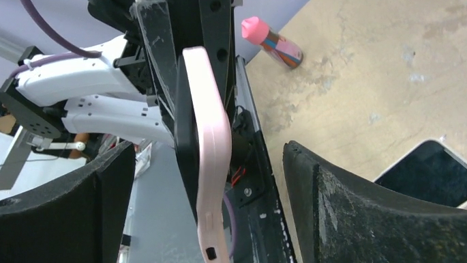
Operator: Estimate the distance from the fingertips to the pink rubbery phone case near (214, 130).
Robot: About 3.2 centimetres.
